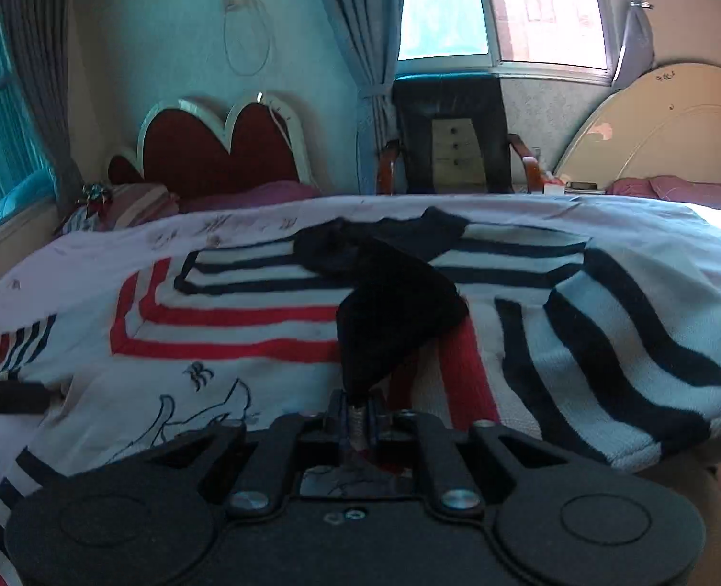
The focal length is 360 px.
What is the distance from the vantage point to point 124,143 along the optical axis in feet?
5.86

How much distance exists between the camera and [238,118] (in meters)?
1.52

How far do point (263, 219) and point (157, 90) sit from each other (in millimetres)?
1874

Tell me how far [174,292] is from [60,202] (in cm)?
209.1

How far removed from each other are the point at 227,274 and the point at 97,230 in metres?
1.51

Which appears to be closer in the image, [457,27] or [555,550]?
[555,550]

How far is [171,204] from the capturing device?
159.1cm

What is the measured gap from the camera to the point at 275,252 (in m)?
0.34

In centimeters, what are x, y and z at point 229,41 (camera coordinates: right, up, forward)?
(-63.3, 124.3, 134.1)

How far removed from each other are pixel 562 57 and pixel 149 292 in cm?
170.8

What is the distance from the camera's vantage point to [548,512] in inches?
1.87

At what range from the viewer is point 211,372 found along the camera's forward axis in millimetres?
212

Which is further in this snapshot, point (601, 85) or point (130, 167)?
point (130, 167)

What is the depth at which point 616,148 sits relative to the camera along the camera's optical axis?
118.4 centimetres

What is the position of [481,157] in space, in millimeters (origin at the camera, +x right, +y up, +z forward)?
(488, 554, 1313)

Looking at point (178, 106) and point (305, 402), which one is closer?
point (305, 402)

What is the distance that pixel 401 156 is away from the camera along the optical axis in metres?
1.39

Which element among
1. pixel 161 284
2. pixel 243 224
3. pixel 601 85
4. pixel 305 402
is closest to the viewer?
pixel 305 402

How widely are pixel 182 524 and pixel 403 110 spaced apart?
4.900 ft

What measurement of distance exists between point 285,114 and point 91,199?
1.07m

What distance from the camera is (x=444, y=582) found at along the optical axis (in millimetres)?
38

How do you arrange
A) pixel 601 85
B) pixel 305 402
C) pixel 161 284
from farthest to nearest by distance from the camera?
pixel 601 85 → pixel 161 284 → pixel 305 402

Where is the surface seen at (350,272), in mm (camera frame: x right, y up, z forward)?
(-8, 16, 285)
